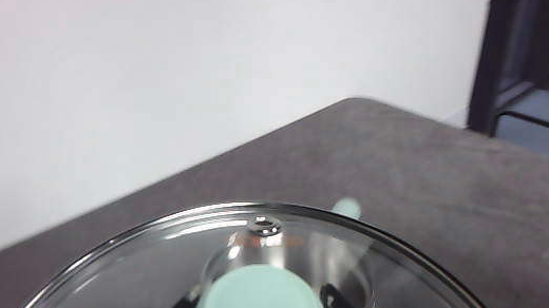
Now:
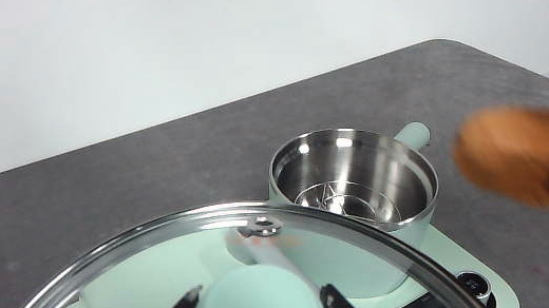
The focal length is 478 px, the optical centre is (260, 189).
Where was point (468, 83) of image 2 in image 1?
[387, 140]
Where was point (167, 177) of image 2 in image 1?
hidden
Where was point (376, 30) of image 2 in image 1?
[294, 95]
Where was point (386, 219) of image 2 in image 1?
out of view
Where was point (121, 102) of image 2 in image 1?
[33, 200]
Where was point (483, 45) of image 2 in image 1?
[395, 97]
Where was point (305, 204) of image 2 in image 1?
hidden
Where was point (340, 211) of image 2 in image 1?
out of view
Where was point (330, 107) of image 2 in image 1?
[259, 177]
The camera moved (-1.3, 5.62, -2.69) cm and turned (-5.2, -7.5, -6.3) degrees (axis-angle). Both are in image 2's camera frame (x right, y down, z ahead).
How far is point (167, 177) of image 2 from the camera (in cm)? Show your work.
In image 1: hidden, so can't triangulate
Estimated depth: about 68.3 cm
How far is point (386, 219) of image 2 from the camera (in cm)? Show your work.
In image 1: out of view, so can't triangulate
Estimated depth: about 48.3 cm
